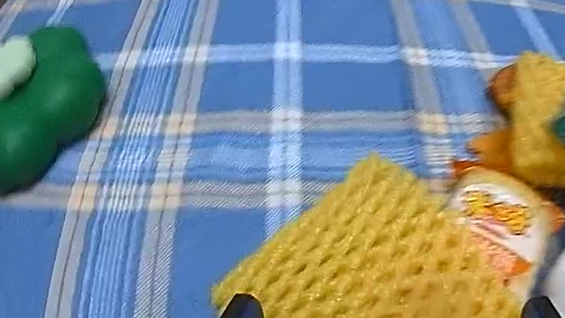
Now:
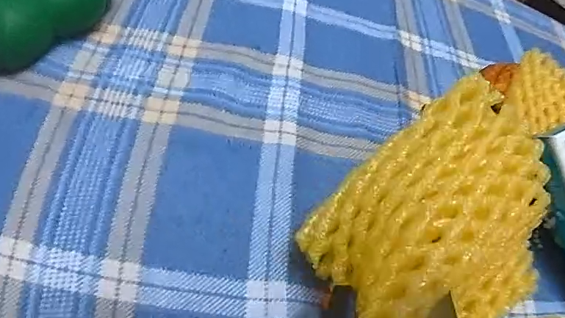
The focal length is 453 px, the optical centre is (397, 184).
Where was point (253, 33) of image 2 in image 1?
[246, 92]
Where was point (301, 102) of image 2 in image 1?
[303, 155]
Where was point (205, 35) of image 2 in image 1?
[199, 107]
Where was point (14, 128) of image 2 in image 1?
[36, 239]
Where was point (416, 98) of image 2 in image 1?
[428, 119]
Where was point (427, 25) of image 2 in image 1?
[433, 34]
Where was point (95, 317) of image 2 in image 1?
out of view
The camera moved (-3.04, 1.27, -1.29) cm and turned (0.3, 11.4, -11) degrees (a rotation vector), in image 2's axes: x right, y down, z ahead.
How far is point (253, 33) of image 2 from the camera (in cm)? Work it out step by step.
Same point in image 1: (246, 92)
Lens distortion: too large to triangulate
Estimated depth ≈ 19.3 cm
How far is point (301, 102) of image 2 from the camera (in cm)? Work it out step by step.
Same point in image 1: (303, 155)
Lens distortion: small
Corrected for the turn = (303, 155) rotated by (-0.3, -11.4, 11) degrees = (212, 128)
Parallax in x = 212 - 301 = -89 px
Pixels from centre = 212 - 397 = -185 px
Depth = (focal length * move right - pixels from centre * move ahead) / parallax = (453 * (-3.04) - (-185) * (-1.29)) / (-89) = (-1377.12 - 238.65) / (-89) = -1615.77 / (-89) = 18.2 cm
